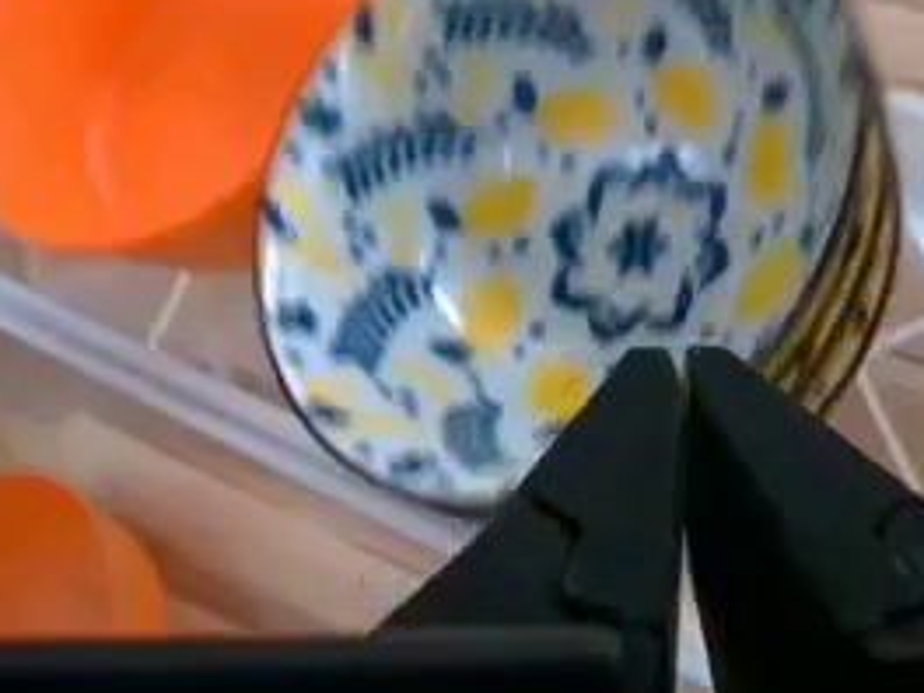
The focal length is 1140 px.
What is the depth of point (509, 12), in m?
0.242
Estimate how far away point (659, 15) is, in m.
0.232
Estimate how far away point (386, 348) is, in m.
0.219
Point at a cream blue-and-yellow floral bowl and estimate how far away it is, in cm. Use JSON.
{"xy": [565, 159], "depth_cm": 24.1}
